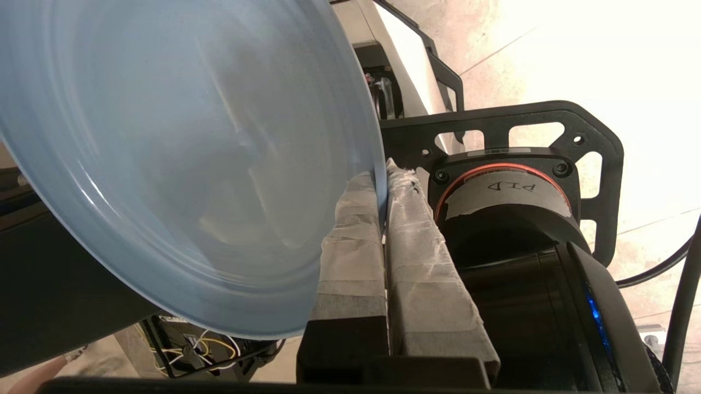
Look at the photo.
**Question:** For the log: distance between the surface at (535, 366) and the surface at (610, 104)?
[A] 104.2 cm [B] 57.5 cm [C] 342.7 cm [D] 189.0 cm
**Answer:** A

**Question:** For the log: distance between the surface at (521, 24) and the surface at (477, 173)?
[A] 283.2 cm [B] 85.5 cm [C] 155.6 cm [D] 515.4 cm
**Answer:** B

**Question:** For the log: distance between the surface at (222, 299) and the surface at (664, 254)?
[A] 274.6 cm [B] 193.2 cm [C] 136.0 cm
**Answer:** C

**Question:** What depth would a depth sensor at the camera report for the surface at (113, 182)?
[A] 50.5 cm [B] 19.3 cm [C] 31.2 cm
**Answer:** B

